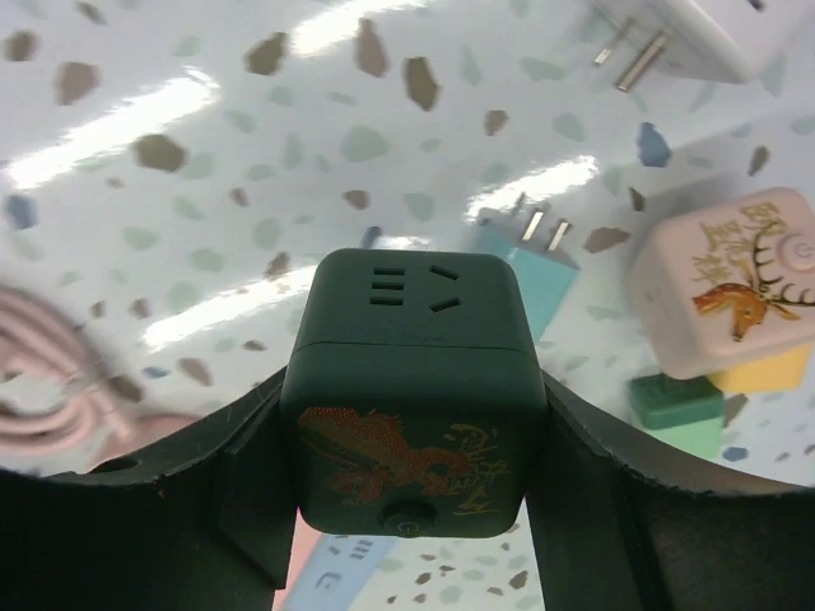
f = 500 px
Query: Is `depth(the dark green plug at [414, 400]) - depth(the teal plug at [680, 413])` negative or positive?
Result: negative
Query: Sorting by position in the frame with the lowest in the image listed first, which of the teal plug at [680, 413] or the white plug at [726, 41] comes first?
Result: the teal plug
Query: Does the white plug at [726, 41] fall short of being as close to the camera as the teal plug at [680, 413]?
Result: no
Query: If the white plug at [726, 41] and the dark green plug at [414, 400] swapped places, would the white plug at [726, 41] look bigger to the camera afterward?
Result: yes
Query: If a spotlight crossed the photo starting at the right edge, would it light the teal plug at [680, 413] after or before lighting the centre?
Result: before
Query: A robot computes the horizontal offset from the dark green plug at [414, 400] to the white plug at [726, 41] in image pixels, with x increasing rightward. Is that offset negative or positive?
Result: positive
